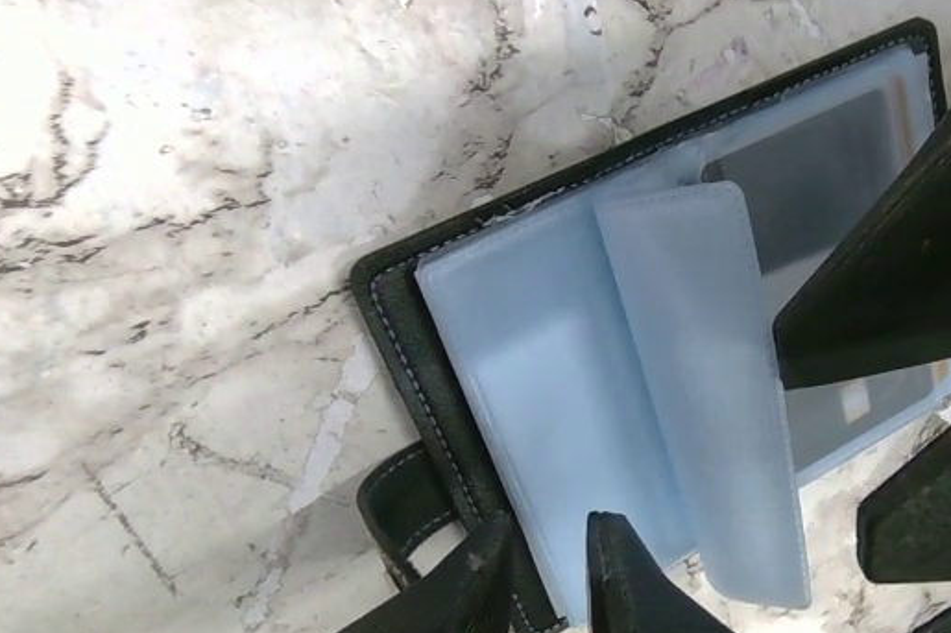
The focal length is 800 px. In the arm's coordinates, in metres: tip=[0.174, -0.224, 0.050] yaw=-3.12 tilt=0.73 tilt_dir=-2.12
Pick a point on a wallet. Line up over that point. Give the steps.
Wallet: at (573, 309)
Where the gripper would land: (498, 482)
Error right in the image ~ 0.018 m
Error up in the image ~ 0.037 m
Image right, in the arm's axes = (cos(yaw), sin(yaw)) = (cos(-3.12), sin(-3.12)) = (-1.000, -0.022)
Image up, in the arm's axes = (-sin(yaw), cos(yaw)) = (0.022, -1.000)
Move = error right * image right + error up * image up = 0.018 * (-1.000, -0.022) + 0.037 * (0.022, -1.000) = (-0.017, -0.037) m
Target = tip + move = (0.174, -0.224) + (-0.017, -0.037) = (0.157, -0.261) m
Length of the move = sqrt((-0.017)**2 + (-0.037)**2) = 0.041 m
Lined up already (within 0.02 m)? 0.041 >= 0.02, so no
